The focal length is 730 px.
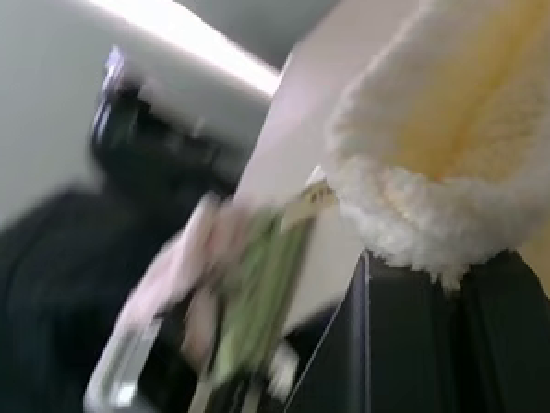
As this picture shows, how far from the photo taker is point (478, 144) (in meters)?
0.094

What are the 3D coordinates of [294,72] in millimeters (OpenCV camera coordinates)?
(26, -166, 900)

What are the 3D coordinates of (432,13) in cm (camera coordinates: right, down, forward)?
(2.3, -2.9, 10.5)

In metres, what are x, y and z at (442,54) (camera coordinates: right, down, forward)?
(0.024, -0.022, 0.101)

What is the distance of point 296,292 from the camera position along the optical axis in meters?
0.611

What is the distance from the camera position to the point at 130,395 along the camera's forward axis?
12.99 inches

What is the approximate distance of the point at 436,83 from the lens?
0.324ft

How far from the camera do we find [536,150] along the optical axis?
0.087 m

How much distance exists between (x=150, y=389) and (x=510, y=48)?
269 millimetres

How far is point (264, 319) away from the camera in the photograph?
0.604 meters

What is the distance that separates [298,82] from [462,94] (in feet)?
2.565

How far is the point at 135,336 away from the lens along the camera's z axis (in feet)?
1.164

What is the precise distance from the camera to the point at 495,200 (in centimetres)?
7.7

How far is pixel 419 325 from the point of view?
69 millimetres
